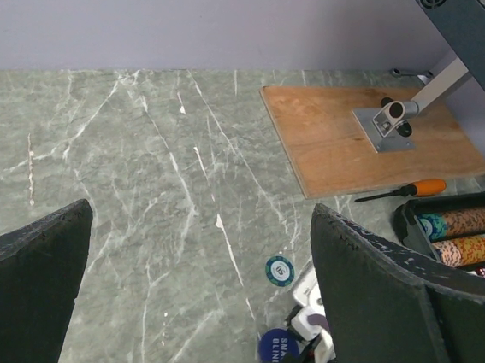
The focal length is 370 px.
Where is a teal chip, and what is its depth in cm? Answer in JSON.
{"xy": [280, 270], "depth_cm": 47.9}
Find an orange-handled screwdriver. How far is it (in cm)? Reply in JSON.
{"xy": [426, 188], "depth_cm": 62.2}
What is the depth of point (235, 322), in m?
0.429
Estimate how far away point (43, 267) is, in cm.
10.5
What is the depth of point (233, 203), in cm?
51.8
